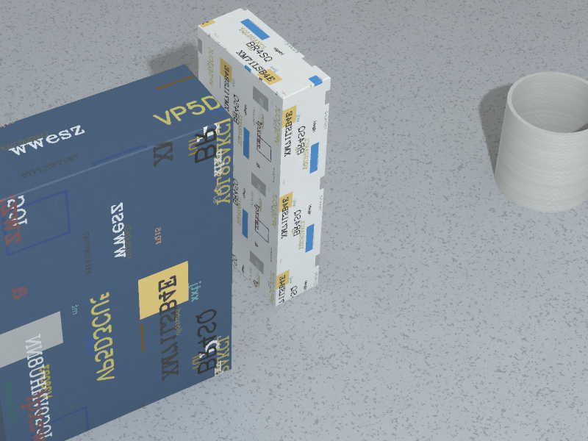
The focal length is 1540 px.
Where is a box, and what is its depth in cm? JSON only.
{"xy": [270, 149], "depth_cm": 100.5}
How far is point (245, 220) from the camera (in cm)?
107.8
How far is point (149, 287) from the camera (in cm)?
95.2
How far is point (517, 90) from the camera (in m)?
1.17
